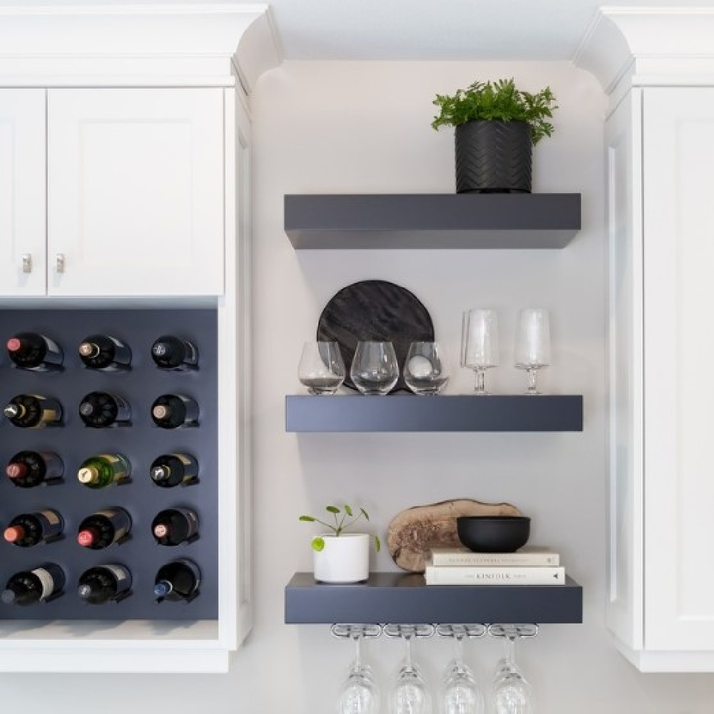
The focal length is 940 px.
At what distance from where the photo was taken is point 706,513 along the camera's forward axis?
2.04 metres

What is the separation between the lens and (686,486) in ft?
6.70

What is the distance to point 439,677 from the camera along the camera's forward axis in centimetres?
234

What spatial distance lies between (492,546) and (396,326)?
1.92 ft

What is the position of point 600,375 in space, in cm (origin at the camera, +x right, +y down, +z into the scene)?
(61, 5, 234)

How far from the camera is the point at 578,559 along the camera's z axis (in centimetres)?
233

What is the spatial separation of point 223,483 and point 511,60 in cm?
127

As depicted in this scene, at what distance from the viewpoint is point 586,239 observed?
2365mm

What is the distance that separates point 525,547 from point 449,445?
0.31 meters

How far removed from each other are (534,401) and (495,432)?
23 centimetres

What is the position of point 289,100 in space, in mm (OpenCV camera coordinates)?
(-170, -650, 2381)

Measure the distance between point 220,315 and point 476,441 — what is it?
0.73 m

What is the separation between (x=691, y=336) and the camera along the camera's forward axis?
2053 millimetres

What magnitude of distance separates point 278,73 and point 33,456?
3.69 ft

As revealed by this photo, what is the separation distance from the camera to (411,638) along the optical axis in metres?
2.22

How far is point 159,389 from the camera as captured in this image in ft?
7.63

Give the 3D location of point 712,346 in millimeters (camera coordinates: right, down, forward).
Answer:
(775, -22, 2045)

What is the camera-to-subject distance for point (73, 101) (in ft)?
6.76
